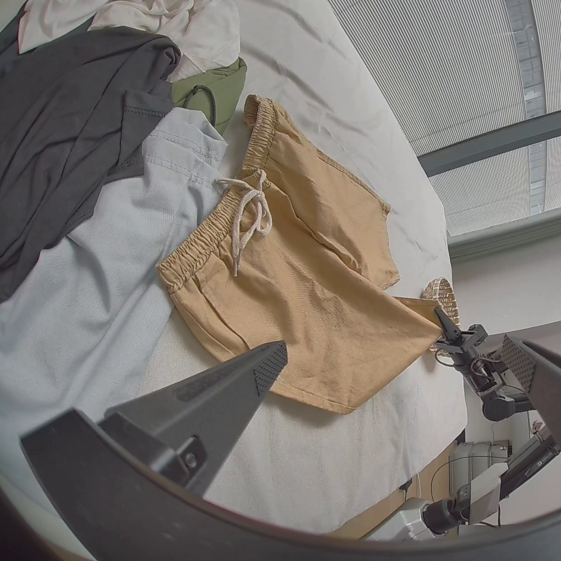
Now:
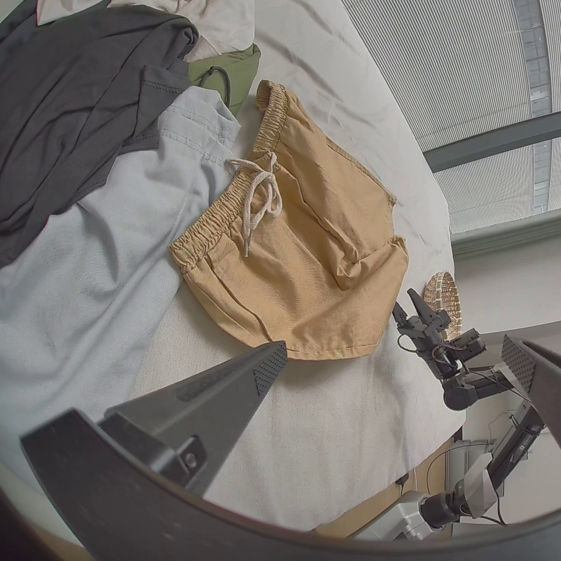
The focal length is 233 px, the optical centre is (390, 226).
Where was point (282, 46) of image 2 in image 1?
[270, 57]
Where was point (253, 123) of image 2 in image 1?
[241, 139]
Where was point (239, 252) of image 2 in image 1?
[228, 271]
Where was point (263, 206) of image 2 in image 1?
[252, 225]
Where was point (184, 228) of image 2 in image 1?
[172, 250]
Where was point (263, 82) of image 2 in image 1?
[250, 97]
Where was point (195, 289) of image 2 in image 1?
[182, 310]
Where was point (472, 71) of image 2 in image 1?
[465, 74]
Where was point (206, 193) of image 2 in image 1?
[194, 215]
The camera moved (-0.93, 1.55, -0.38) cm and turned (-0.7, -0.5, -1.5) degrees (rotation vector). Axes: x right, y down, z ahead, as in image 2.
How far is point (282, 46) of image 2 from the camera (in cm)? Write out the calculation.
Same point in image 1: (270, 57)
Lens distortion: too large to triangulate
Depth ≈ 35.6 cm
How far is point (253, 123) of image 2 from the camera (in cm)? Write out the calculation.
Same point in image 1: (241, 139)
Lens distortion: too large to triangulate
Depth ≈ 28.1 cm
